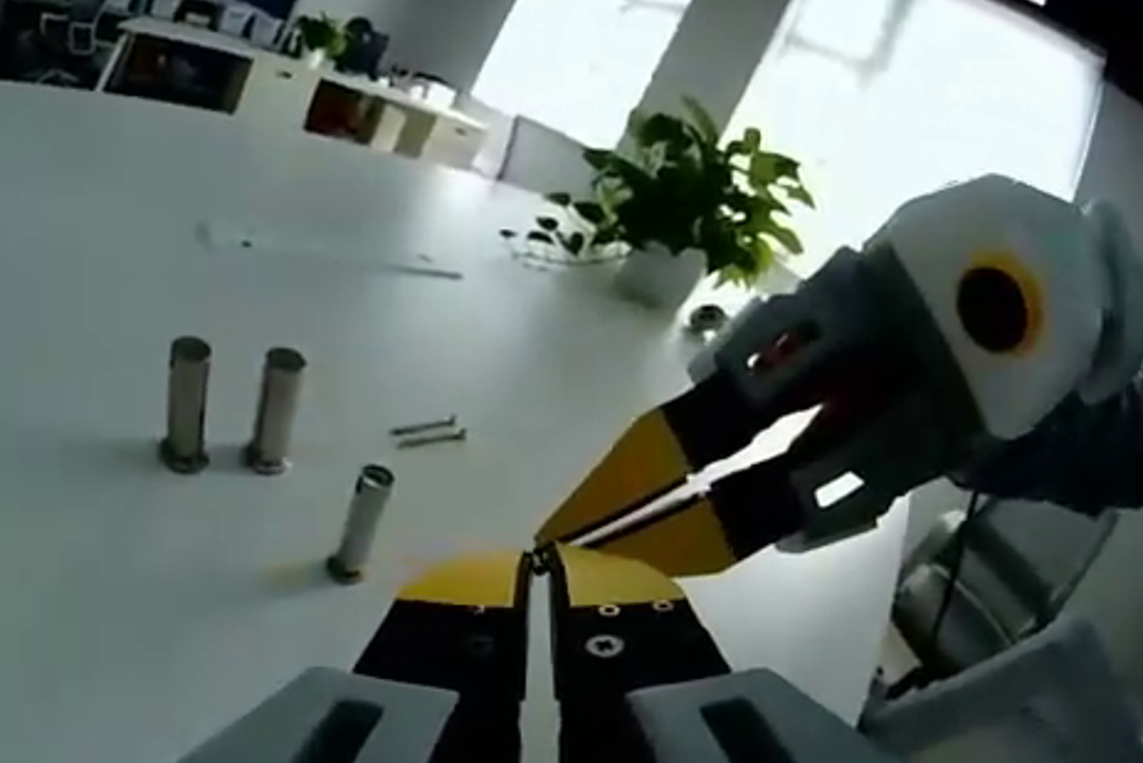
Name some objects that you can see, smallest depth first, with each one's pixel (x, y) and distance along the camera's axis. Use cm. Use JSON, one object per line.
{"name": "metal cylinder", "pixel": [374, 485], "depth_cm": 18.5}
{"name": "metal cylinder", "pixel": [183, 448], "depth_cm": 20.4}
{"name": "metal cylinder", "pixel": [267, 450], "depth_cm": 23.1}
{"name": "green potted plant", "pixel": [685, 203], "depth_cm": 81.2}
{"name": "white chair", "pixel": [539, 159], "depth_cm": 177.5}
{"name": "white cabinet", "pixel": [277, 92], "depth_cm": 239.1}
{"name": "green potted plant", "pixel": [319, 38], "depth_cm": 273.8}

